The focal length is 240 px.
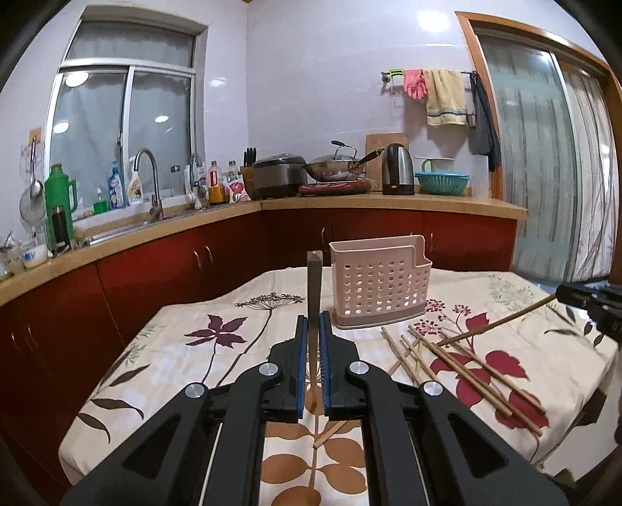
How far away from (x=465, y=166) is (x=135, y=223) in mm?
1805

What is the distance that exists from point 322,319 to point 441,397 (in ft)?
0.232

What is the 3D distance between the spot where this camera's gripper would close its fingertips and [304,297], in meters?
0.435

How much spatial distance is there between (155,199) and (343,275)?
44.02 inches

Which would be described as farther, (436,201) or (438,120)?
(438,120)

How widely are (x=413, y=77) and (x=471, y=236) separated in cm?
94.2

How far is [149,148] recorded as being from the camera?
1133mm

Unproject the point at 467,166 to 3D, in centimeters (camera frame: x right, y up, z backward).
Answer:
(86.7, 53.4, -105.7)

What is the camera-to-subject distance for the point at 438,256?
793mm

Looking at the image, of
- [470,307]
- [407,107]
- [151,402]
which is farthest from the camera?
[407,107]

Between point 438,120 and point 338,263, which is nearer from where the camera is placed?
point 338,263

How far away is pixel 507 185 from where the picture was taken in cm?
112.7

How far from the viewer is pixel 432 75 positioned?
0.875m

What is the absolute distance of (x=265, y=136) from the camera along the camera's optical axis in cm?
161.5

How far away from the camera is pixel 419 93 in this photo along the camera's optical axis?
0.949m

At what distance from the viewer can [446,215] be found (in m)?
0.733

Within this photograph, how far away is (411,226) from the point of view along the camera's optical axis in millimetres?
803

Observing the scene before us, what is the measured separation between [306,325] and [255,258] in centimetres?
103.8

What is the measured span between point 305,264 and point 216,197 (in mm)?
693

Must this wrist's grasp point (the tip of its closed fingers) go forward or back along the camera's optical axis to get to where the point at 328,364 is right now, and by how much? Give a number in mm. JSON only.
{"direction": "back", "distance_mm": 45}

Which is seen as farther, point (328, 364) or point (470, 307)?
point (470, 307)

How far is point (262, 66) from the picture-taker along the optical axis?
4.648 feet

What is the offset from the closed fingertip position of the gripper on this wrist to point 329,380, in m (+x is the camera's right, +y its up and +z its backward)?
(0.006, -0.008, 0.053)

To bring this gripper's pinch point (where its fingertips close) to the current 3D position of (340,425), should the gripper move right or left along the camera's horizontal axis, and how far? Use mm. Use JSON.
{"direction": "right", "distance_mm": 32}

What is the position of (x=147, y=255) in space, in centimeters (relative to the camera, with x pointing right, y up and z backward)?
(-52.8, 2.0, -63.1)

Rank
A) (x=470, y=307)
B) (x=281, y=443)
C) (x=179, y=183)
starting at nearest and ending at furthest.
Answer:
(x=281, y=443) < (x=470, y=307) < (x=179, y=183)

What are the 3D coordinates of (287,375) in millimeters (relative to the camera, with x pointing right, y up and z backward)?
(-9, -42, -80)
